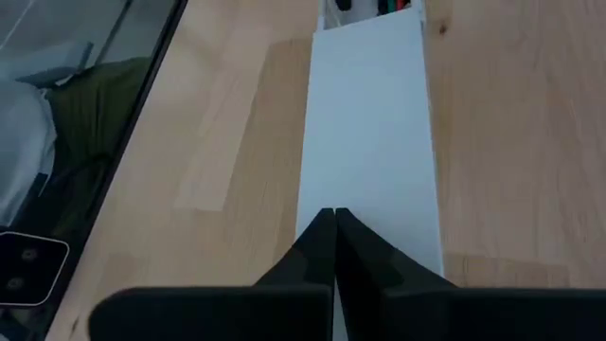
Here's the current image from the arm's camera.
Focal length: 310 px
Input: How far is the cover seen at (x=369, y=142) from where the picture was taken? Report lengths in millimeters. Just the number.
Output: 107
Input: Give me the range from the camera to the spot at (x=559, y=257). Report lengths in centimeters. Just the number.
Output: 10.9
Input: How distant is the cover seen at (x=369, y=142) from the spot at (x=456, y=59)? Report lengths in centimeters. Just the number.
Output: 7.8
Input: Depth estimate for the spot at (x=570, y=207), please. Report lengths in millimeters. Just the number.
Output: 113
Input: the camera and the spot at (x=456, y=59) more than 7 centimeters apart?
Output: Yes
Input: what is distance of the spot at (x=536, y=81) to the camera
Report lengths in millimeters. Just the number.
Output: 131
